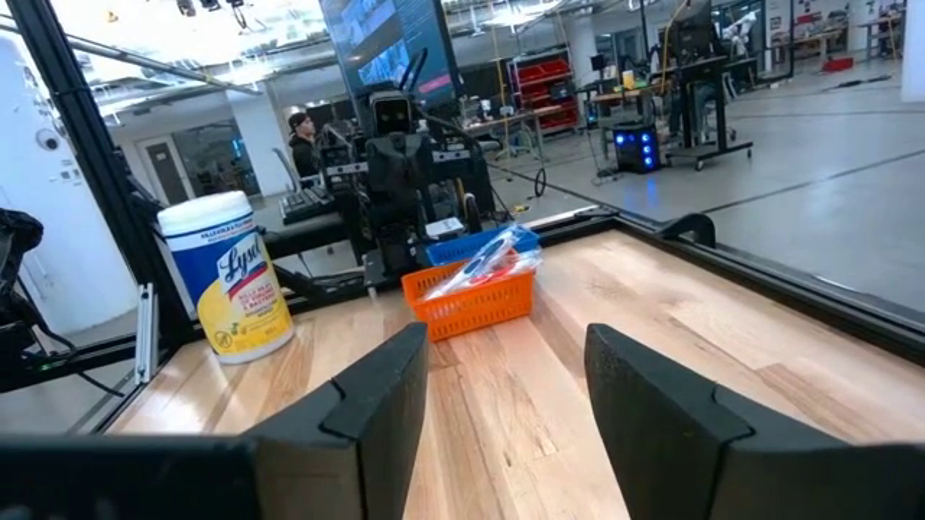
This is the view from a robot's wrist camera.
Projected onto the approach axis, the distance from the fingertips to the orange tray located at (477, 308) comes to 38 cm.
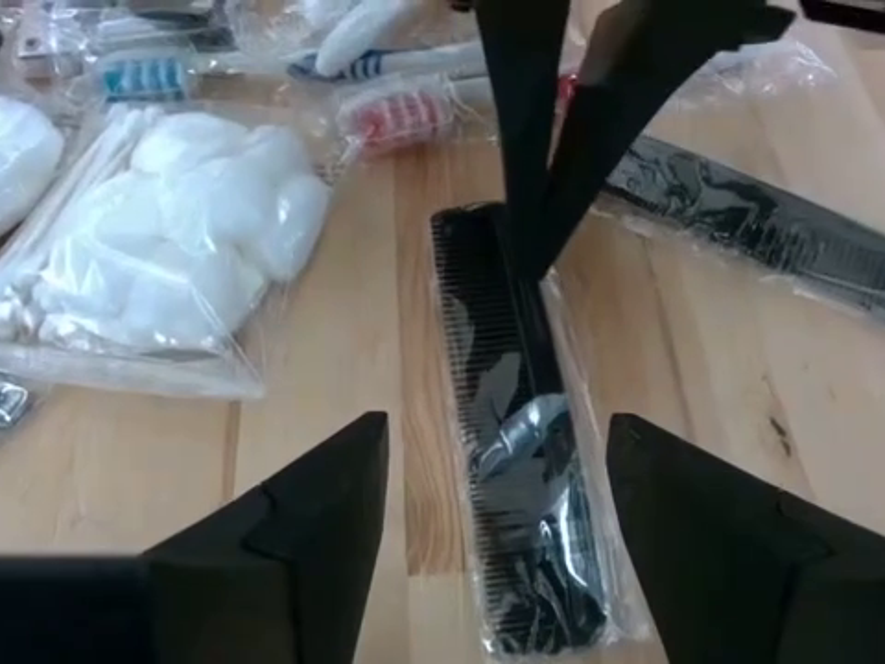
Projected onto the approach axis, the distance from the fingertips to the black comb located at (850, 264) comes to 8 cm.
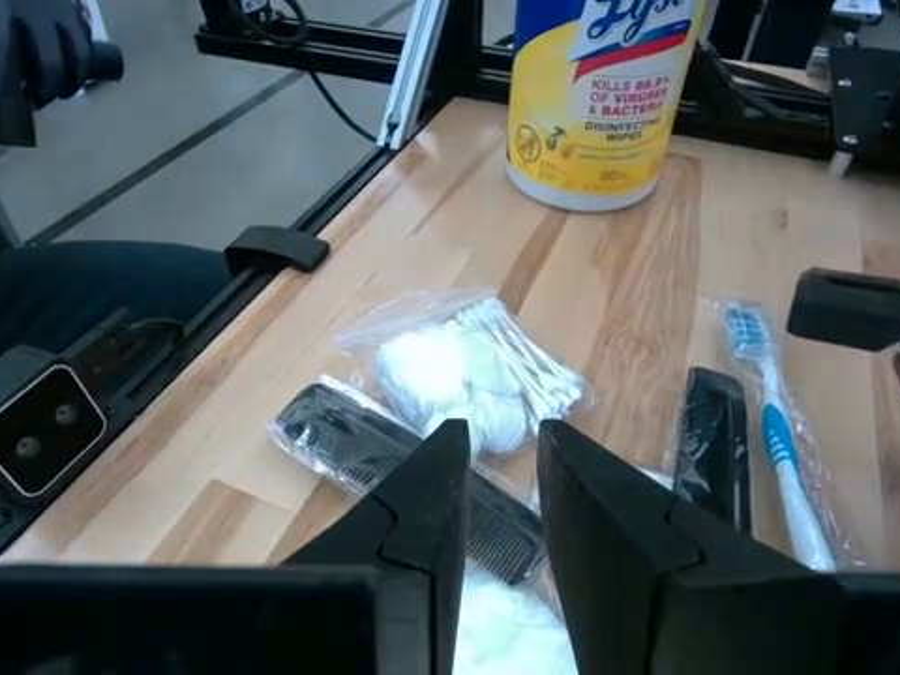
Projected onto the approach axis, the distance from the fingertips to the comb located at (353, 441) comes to 12 cm.
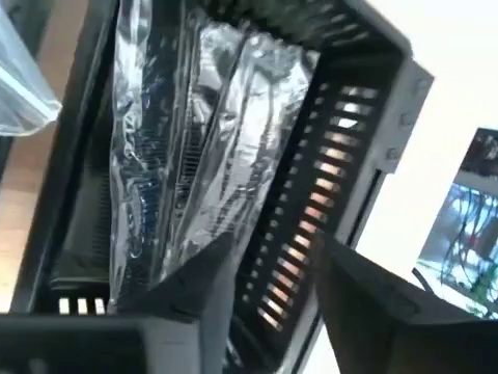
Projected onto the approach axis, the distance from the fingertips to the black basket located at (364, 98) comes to 5 cm.
